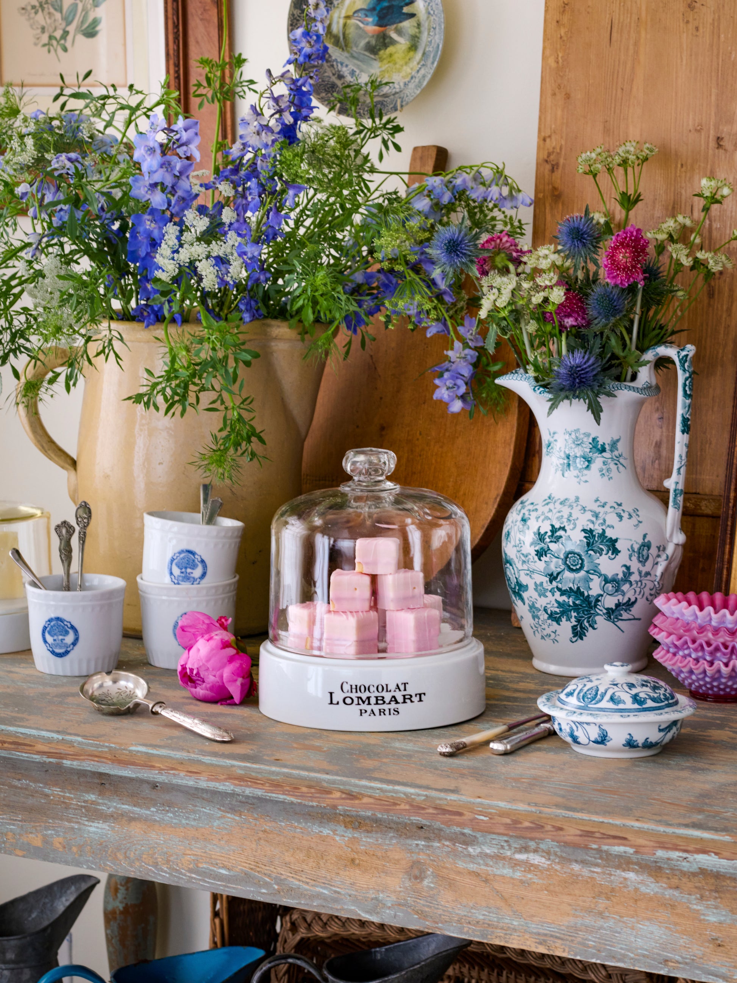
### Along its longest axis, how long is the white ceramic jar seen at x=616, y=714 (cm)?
around 11 cm

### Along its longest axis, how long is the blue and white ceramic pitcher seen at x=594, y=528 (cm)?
around 29 cm

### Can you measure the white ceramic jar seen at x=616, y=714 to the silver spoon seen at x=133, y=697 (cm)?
around 40 cm

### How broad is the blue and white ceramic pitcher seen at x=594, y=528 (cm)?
around 15 cm

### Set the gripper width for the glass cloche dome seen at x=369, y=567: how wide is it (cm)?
around 17 cm

